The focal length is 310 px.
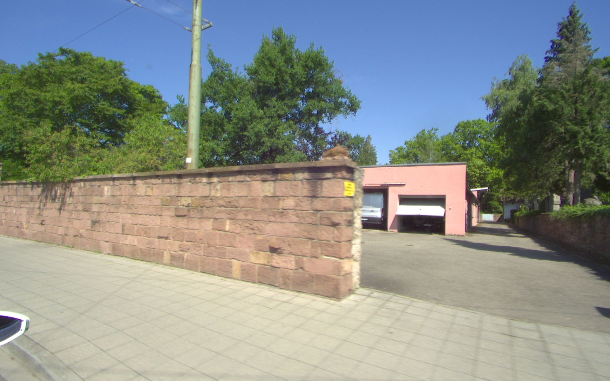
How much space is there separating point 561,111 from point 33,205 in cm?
2340

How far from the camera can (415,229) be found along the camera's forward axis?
21416mm

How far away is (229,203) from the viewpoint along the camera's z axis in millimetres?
5672

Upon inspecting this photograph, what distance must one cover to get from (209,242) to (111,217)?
142 inches

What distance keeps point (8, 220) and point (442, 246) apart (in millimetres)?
17149

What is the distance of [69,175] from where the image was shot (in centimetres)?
908

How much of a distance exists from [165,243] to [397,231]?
16538 millimetres

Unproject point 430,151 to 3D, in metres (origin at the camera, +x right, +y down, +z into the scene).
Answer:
(28.21, -9.70, 70.46)

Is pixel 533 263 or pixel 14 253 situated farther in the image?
pixel 533 263

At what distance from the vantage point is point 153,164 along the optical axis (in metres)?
9.85

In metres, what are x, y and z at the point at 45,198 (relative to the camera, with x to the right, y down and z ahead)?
(-8.34, 0.08, 10.03)

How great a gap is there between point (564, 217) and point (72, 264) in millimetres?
16722

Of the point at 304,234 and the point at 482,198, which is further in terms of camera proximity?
the point at 482,198

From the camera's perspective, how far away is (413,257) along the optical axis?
9.47 meters

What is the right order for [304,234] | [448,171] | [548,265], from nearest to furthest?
[304,234], [548,265], [448,171]

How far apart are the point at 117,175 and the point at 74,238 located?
9.10 ft

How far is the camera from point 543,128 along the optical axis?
16.6 meters

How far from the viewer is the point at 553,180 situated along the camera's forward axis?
2061 cm

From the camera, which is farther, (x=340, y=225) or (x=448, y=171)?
(x=448, y=171)

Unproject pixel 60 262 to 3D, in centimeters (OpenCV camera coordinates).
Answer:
(-533, 138, 678)

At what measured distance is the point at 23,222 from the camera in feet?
35.8

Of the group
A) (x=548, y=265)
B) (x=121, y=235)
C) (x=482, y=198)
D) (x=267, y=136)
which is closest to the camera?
(x=121, y=235)

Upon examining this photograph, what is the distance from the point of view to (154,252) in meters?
6.81
